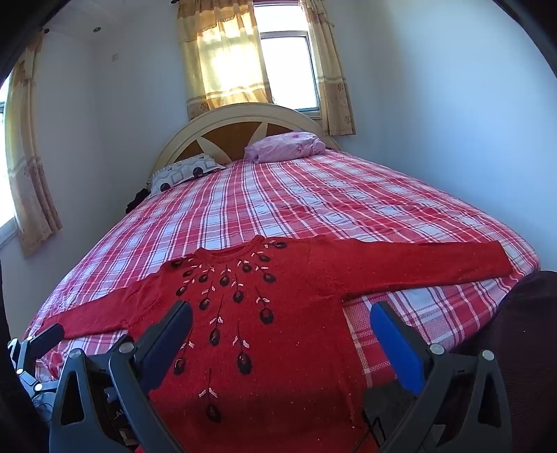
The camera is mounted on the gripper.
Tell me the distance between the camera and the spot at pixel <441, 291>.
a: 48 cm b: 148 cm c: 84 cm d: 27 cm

d: 27 cm

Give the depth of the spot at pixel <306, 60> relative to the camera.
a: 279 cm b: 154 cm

b: 154 cm

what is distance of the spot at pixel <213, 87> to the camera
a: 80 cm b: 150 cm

b: 150 cm

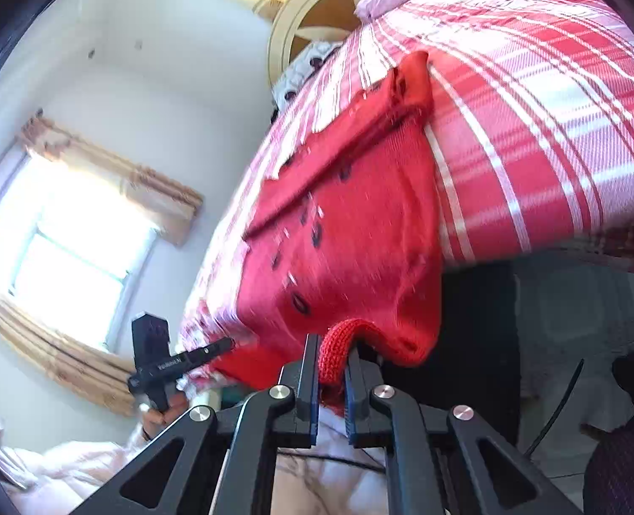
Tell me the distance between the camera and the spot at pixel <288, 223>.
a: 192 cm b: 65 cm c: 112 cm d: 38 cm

d: 38 cm

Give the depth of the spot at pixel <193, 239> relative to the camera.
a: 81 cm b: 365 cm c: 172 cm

c: 172 cm

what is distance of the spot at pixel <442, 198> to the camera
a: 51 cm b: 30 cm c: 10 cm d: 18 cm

d: 18 cm

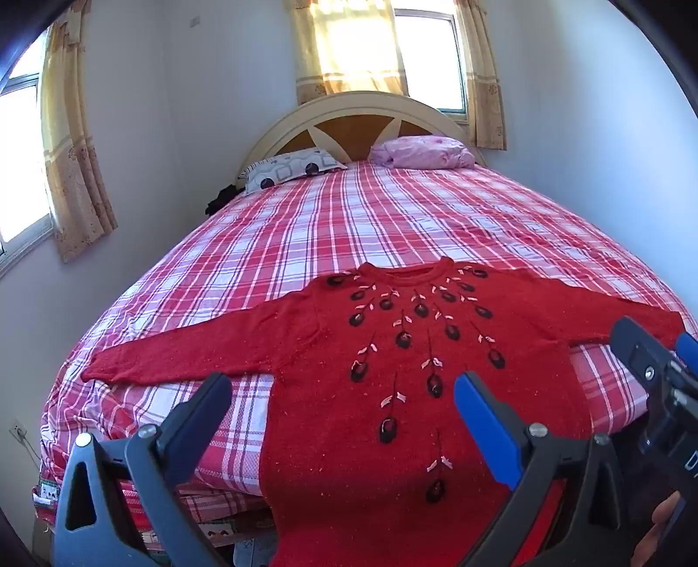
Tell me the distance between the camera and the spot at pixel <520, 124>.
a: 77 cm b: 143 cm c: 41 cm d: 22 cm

b: 143 cm

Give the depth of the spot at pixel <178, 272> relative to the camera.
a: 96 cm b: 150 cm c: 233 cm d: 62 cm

d: 62 cm

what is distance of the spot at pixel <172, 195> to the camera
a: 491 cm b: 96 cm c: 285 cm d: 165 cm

d: 165 cm

